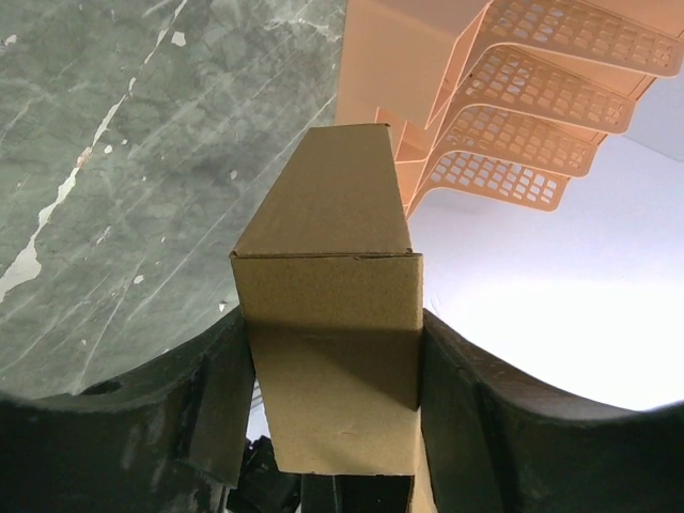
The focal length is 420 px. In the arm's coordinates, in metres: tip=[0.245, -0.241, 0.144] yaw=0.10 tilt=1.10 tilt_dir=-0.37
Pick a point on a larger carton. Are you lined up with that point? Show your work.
Larger carton: at (328, 271)
Spot straight below the gripper: (67, 155)
Offset right in the image: about 0.001 m
Offset up in the image: about 0.043 m (measured parallel to the ground, though from here the point appears below the landing spot)
Image right, in the arm's axes = (cos(yaw), sin(yaw)) = (cos(0.10), sin(0.10)) = (0.995, 0.100)
Image up, in the arm's axes = (-sin(yaw), cos(yaw)) = (-0.100, 0.995)
Move = offset right * image right + offset up * image up = 0.001 * (0.995, 0.100) + 0.043 * (-0.100, 0.995) = (-0.003, 0.043) m
New position = tip + move = (0.245, -0.241) + (-0.003, 0.043) = (0.242, -0.198) m
Length of the move = sqrt((-0.003)^2 + 0.043^2) = 0.043 m
Lined up (within 0.02 m)? 0.043 >= 0.02, so no
